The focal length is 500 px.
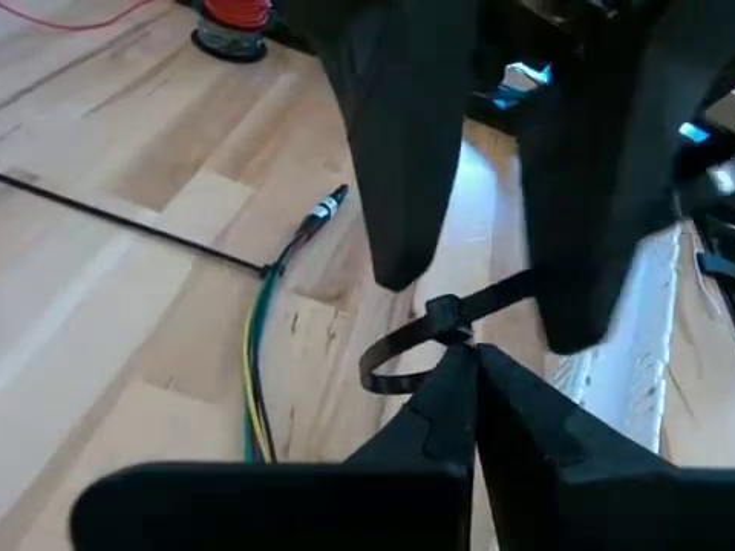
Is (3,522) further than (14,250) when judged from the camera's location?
No

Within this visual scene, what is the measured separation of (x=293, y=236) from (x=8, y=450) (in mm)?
187

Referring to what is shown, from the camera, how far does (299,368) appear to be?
0.28 meters

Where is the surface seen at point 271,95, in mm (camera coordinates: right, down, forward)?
(-84, -160, 453)

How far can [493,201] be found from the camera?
43.7cm

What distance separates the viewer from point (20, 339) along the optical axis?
0.822 ft

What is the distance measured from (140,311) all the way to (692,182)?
26.3 cm

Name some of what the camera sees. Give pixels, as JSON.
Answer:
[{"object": "black zip tie", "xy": [443, 320]}, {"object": "cables", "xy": [256, 368]}]

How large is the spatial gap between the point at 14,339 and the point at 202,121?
21.6cm

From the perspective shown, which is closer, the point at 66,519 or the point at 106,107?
the point at 66,519

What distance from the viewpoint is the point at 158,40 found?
46.1cm

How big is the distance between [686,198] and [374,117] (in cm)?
11.6

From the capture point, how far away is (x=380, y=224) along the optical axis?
8.8 cm

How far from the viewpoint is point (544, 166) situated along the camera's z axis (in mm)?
113

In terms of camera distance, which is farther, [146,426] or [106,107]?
[106,107]

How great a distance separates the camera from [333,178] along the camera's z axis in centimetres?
39.7

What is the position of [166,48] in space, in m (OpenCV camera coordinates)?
(-0.177, -0.201, 0.457)

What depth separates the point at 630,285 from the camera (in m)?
0.40
